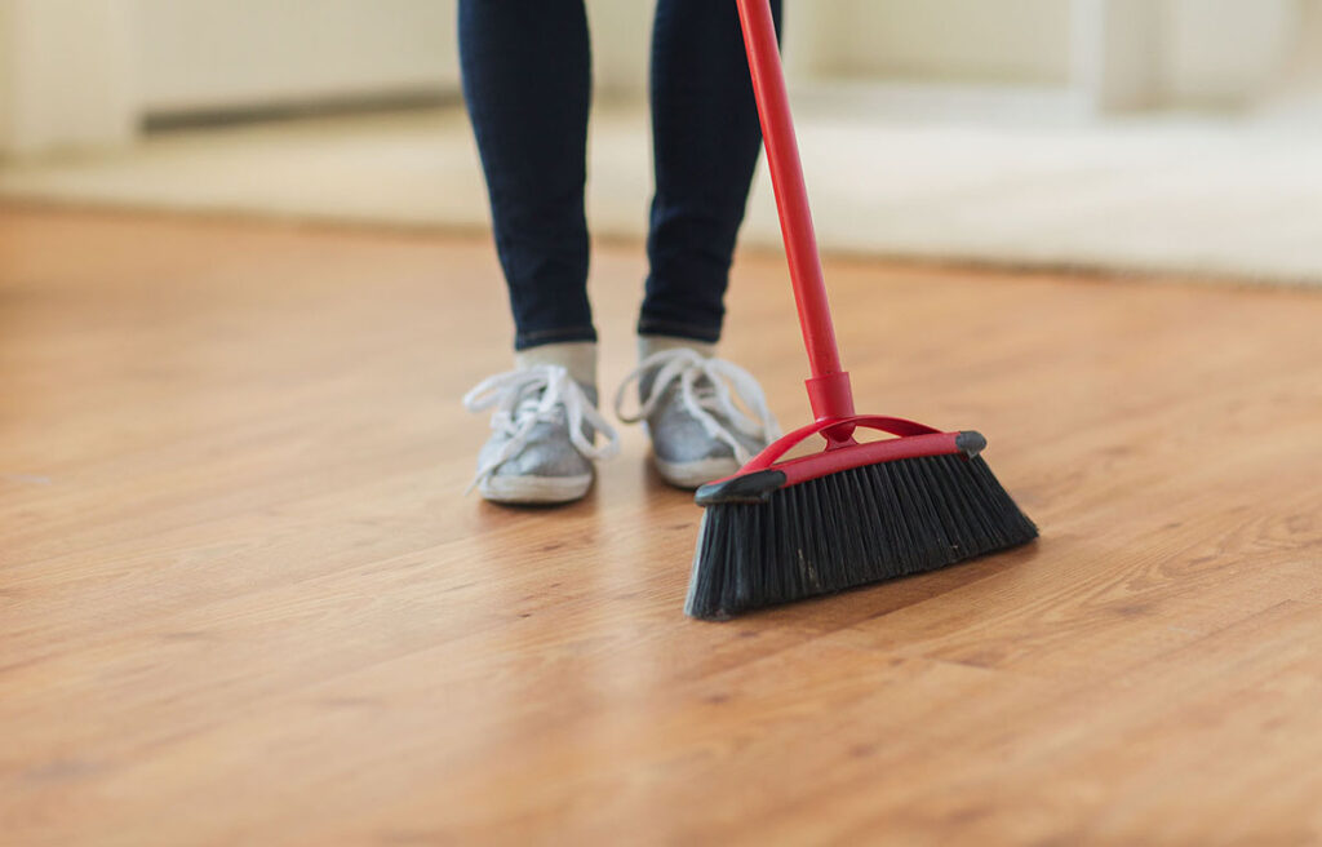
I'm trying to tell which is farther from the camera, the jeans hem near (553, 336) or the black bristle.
The jeans hem
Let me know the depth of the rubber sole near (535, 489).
2.24 meters
